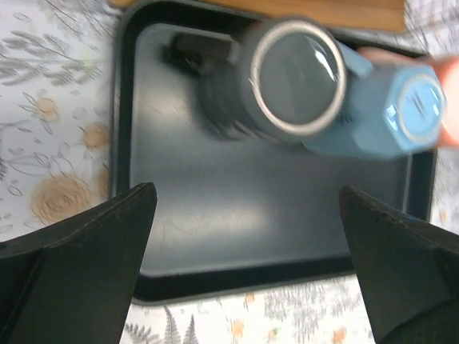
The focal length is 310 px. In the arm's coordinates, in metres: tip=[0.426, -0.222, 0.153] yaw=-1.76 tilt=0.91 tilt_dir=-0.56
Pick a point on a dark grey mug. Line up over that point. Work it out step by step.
Dark grey mug: at (274, 80)
Spot straight below the gripper: (183, 168)
Error right in the image ~ 0.037 m
Error up in the image ~ 0.063 m
Image right, in the arm's axes = (cos(yaw), sin(yaw)) = (cos(-1.76), sin(-1.76)) = (-0.188, -0.982)
Image up, in the arm's axes = (-sin(yaw), cos(yaw)) = (0.982, -0.188)
Move = error right * image right + error up * image up = 0.037 * (-0.188, -0.982) + 0.063 * (0.982, -0.188) = (0.055, -0.048) m
New position = tip + move = (0.426, -0.222) + (0.055, -0.048) = (0.481, -0.270) m
Distance to move = sqrt(0.055**2 + (-0.048)**2) = 0.073 m
Lined up to begin with (within 0.02 m)? 0.073 >= 0.02, so no
